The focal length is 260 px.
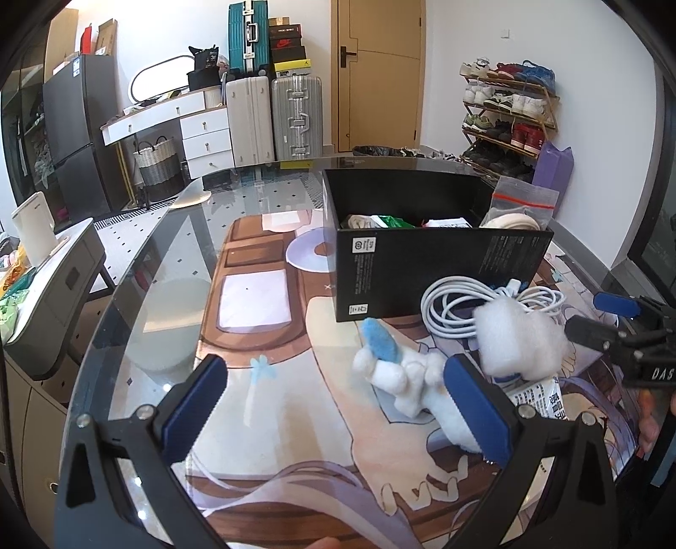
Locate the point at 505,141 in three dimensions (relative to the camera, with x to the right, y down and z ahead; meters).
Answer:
(1.061, -0.871, 1.193)

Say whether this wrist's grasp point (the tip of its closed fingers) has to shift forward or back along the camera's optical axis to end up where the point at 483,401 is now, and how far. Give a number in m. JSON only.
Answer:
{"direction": "back", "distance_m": 0.060}

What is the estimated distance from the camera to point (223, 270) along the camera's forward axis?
0.227m

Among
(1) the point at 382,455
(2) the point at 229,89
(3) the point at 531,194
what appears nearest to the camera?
(1) the point at 382,455

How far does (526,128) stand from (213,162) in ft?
6.781

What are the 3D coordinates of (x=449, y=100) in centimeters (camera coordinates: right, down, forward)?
(102.2, -162.7, 175.6)

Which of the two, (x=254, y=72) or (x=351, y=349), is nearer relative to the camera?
(x=351, y=349)

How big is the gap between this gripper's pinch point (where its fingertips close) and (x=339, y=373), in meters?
0.031

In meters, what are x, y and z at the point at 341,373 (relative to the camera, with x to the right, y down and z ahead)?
(0.003, 0.057, 0.152)

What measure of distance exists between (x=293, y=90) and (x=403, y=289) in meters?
1.800

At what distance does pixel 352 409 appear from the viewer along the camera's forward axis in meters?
0.134

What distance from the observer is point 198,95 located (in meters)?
1.214

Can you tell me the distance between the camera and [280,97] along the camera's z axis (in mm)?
1403

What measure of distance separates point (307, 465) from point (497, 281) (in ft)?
0.604

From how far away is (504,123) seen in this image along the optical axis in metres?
1.210

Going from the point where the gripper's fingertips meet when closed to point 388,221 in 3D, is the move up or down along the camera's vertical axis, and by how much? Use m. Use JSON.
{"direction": "up", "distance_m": 0.085}

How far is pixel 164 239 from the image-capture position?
0.290m

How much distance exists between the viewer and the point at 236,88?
50.04 inches

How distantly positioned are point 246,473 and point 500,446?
0.119 metres

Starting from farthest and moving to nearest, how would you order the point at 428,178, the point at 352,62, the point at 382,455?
the point at 352,62 → the point at 428,178 → the point at 382,455

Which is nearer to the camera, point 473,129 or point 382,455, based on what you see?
point 382,455

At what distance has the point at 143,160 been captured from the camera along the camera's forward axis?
134.2 centimetres

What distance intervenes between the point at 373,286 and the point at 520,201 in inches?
4.70

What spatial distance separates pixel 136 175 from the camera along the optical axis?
154.1 cm

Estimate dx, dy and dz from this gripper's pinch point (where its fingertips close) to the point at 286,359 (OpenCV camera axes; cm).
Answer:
(-3.2, 1.6, 2.9)

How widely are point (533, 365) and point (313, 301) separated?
161 mm
